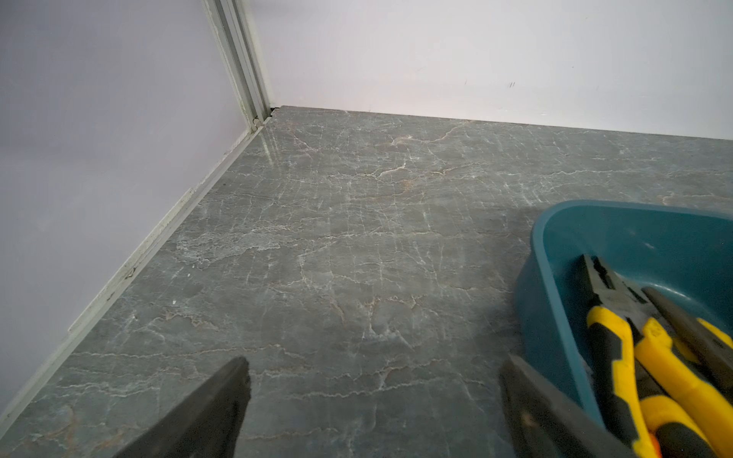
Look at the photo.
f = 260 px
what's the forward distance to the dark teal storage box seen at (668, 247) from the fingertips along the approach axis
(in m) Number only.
0.096

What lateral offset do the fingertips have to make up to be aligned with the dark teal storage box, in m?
right by 0.215

